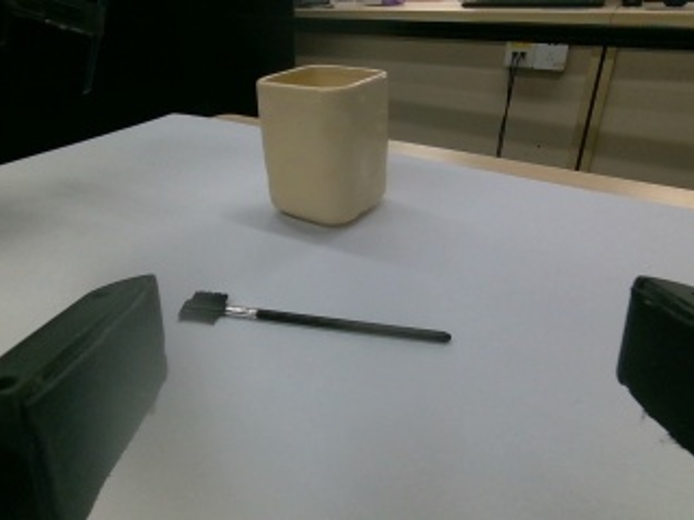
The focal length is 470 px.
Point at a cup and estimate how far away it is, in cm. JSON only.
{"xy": [324, 141], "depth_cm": 34.0}
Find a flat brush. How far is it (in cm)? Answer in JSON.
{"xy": [311, 319], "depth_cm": 28.1}
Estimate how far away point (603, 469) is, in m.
0.195
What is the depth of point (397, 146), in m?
0.615
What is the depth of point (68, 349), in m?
0.064
